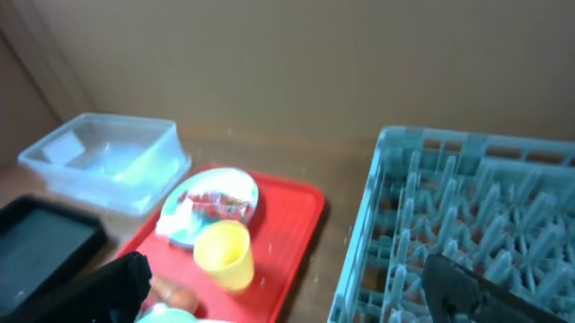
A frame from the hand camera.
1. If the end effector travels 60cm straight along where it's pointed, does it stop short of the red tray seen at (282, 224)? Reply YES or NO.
NO
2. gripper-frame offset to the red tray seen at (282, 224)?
left by 0.6cm, then down by 24.0cm, then forward by 34.3cm
